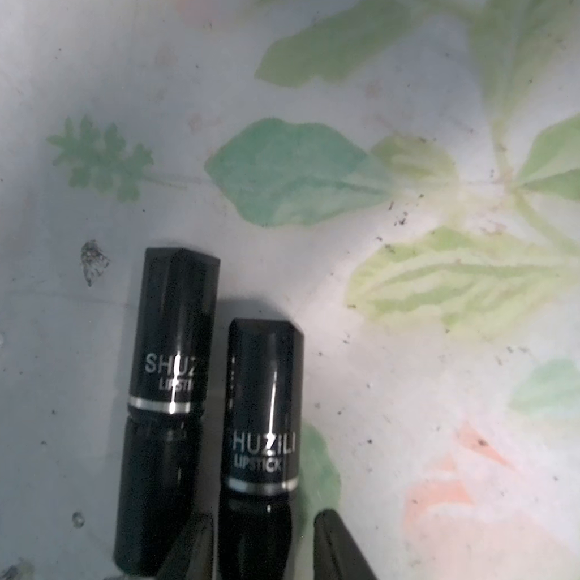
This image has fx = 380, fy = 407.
Operator: Is the black SHUZILI lipstick near 168,389 left or right of the gripper, and by how much?
(A) 2.4 cm to the right (B) 2.4 cm to the left
Robot: B
Operator: How much up or down, in gripper terms, separates the jaws' aim from the black SHUZILI lipstick near 168,389?
(A) 2.7 cm up (B) 2.7 cm down
Robot: A
Operator: What forward advance puts the fingertips level with the black SHUZILI lipstick near 168,389? Use centimeters.
Robot: 1.3 cm
